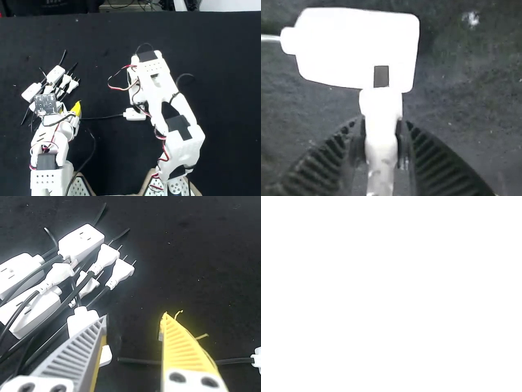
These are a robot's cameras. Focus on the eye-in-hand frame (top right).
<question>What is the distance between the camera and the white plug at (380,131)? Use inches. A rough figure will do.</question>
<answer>5 in</answer>
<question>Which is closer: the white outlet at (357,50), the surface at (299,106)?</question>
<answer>the white outlet at (357,50)</answer>
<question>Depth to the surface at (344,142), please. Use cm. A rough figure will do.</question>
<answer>12 cm</answer>
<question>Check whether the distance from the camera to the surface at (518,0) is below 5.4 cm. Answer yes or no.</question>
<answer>no</answer>
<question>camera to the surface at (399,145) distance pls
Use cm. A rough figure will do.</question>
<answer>13 cm</answer>
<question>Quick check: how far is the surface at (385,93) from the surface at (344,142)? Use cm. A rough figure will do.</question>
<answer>2 cm</answer>
